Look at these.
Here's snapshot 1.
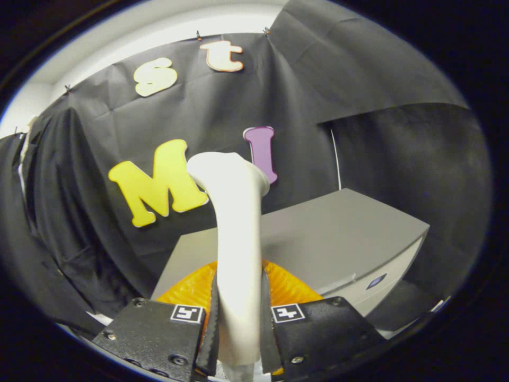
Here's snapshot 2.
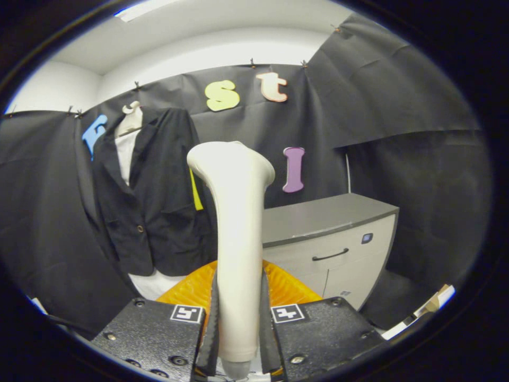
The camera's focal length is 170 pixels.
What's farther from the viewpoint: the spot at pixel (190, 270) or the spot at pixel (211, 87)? spot at pixel (211, 87)
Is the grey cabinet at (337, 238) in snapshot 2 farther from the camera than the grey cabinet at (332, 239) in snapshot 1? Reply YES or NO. YES.
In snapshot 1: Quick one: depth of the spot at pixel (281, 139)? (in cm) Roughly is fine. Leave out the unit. 69
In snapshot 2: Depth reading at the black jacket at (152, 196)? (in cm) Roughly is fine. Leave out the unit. 43
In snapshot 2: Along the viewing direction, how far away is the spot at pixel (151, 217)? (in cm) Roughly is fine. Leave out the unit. 43
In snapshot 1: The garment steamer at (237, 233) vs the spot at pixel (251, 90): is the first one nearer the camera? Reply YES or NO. YES.
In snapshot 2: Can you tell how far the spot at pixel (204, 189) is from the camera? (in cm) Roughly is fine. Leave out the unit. 49
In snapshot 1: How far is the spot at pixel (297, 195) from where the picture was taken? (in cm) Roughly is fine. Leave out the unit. 77
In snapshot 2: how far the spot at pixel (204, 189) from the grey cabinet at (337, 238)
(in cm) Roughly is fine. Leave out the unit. 41
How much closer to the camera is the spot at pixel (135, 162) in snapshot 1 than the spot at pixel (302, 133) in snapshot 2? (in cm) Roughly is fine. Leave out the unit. 39
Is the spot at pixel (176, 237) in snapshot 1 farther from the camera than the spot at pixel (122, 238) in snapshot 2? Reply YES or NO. YES.
